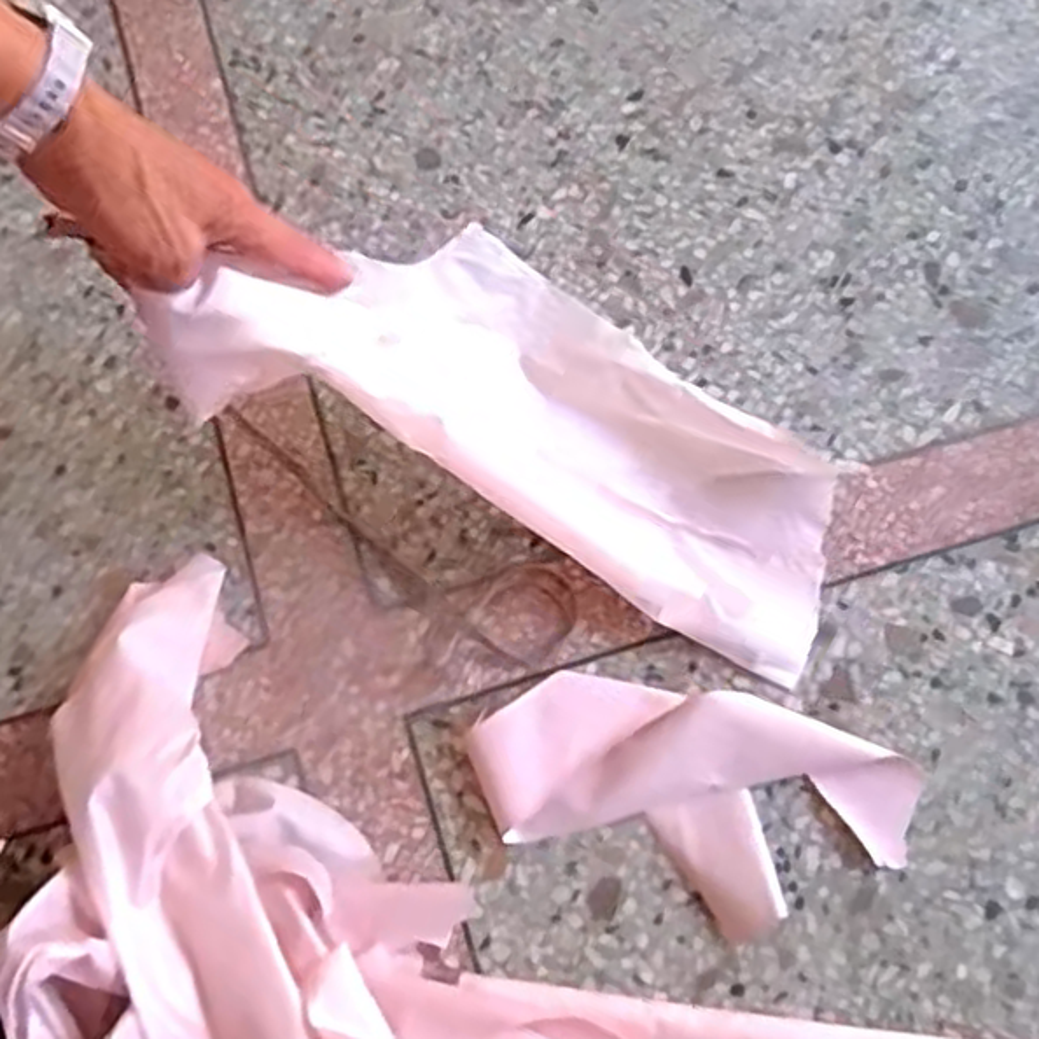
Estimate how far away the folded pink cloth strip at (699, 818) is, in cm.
62.8
